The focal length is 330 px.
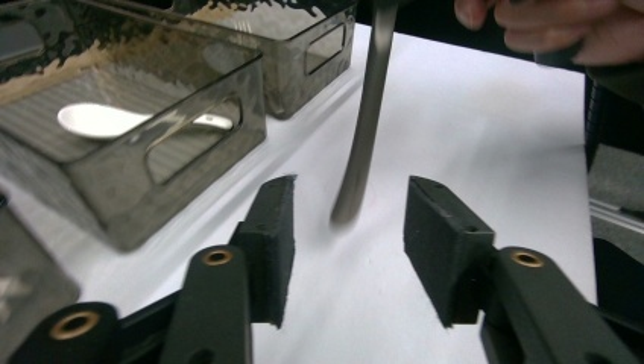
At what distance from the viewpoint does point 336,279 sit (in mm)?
199

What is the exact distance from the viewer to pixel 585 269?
212mm

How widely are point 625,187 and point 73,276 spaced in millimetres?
1625

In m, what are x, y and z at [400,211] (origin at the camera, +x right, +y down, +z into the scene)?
(0.058, 0.022, 0.240)

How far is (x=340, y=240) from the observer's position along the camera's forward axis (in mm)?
220

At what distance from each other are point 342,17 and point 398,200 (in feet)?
0.68

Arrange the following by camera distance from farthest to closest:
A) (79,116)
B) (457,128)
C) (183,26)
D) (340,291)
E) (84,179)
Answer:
(457,128) → (183,26) → (79,116) → (340,291) → (84,179)

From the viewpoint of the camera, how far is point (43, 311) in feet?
0.54

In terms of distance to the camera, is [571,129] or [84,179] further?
[571,129]

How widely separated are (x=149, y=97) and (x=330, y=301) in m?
0.28

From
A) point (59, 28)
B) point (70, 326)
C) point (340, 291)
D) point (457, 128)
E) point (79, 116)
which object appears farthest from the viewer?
point (59, 28)

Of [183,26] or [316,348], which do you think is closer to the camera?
[316,348]

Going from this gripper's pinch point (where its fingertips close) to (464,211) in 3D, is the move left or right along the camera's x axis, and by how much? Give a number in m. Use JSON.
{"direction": "right", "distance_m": 0.024}

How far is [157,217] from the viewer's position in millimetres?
211

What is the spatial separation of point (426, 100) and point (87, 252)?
0.33 m

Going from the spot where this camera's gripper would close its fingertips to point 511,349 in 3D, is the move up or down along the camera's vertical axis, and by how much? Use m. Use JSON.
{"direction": "down", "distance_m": 0.026}

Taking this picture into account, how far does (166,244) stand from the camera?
0.691ft

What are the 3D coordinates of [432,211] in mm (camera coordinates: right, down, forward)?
(28, 8, 82)

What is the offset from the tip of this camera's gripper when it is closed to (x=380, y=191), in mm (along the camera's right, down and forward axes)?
(35, 1, 141)

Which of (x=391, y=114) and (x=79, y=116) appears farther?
(x=391, y=114)

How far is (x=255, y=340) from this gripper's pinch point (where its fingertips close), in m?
0.11

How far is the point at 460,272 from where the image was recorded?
72 mm

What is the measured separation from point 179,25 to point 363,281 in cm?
27.2

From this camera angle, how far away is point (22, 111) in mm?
313

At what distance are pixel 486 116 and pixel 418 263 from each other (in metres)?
0.30

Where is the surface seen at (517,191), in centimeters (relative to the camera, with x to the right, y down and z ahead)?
(15.7, 0.8, 26.0)

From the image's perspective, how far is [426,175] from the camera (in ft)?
0.89
